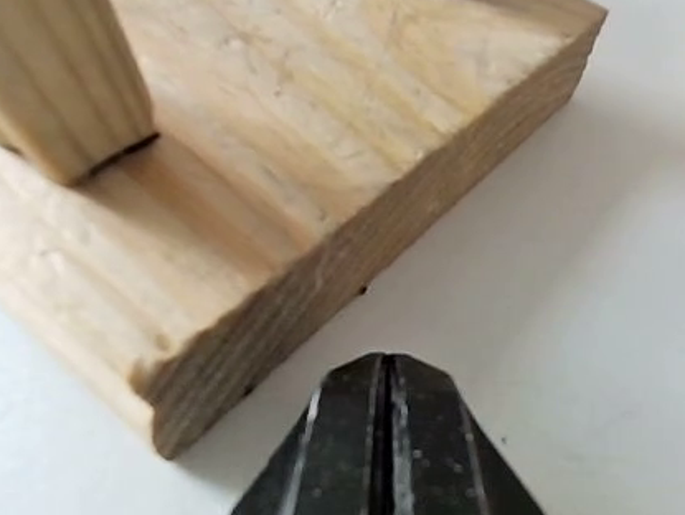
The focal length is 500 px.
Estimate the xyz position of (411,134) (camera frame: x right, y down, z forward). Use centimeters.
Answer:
(1.4, -2.4, 10.4)

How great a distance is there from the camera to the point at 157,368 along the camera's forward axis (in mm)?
73

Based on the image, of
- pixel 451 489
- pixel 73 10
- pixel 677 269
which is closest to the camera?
pixel 451 489

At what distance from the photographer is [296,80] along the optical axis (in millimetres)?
112

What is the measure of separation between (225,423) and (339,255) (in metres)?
0.04

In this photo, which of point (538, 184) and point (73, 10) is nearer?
point (73, 10)

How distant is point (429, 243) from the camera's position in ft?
0.39

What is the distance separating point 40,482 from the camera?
80mm

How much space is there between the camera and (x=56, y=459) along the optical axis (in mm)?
83

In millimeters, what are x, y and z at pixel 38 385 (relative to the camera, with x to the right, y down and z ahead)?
(-53, 23, 91)

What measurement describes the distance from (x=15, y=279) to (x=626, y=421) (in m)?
0.11

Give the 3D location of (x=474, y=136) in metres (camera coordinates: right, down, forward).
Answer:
(0.029, -0.026, 0.113)

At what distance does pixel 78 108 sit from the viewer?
8.6cm

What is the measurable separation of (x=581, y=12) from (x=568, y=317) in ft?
0.27

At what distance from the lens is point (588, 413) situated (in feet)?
0.30

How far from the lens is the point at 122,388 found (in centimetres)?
7.6

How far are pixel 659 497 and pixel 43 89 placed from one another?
0.12m

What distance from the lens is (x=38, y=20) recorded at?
2.94 inches

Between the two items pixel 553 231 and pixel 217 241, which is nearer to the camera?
pixel 217 241

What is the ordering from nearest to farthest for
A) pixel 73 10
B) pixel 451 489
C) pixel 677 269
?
1. pixel 451 489
2. pixel 73 10
3. pixel 677 269
